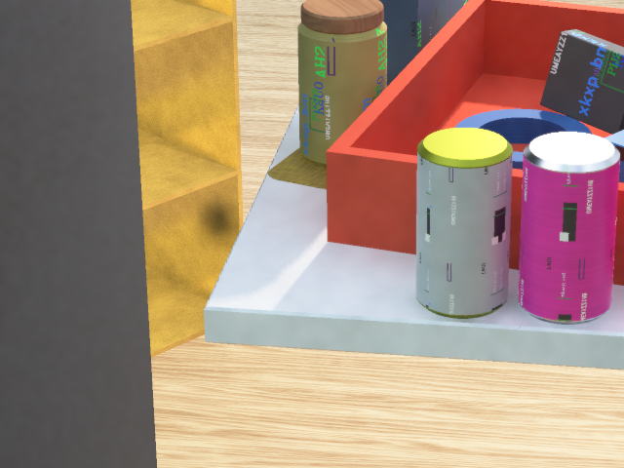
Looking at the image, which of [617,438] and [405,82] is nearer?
[405,82]

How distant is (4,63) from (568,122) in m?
0.472

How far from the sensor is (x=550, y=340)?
1.325 metres

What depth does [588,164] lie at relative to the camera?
1276 millimetres

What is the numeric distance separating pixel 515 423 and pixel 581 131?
3.213ft

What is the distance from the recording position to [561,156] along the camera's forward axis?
1.288 m

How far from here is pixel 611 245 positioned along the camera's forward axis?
1314mm

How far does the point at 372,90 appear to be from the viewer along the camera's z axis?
61.20 inches

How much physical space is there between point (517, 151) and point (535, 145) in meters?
0.298

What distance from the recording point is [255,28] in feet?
12.956

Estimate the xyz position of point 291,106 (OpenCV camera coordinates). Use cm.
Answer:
(-3.9, -23.8, 354.3)

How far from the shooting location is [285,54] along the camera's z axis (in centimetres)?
380.6

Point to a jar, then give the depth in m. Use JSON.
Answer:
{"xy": [337, 68], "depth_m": 1.537}

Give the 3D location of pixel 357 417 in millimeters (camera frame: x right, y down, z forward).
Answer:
(60, 244, 2516)

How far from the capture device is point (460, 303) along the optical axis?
4.355 feet

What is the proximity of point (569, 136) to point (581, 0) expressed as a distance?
283.1 cm

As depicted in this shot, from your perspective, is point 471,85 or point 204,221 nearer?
point 471,85
